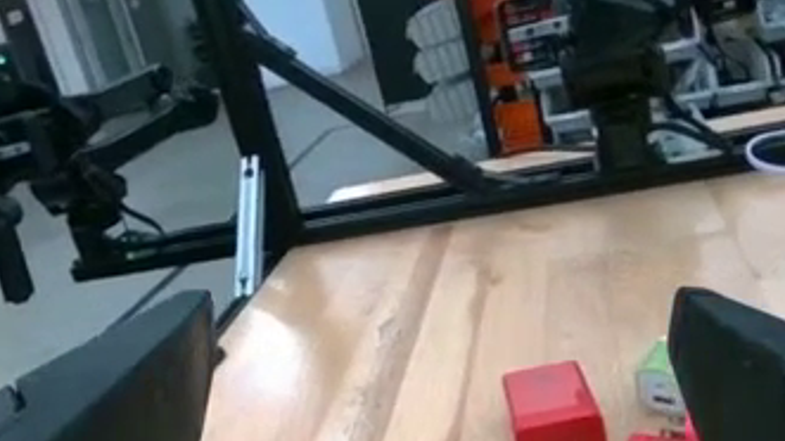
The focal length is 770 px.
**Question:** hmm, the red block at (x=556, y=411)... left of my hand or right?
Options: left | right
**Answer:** right

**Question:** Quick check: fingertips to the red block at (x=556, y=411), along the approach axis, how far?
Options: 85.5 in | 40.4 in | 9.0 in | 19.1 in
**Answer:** 9.0 in

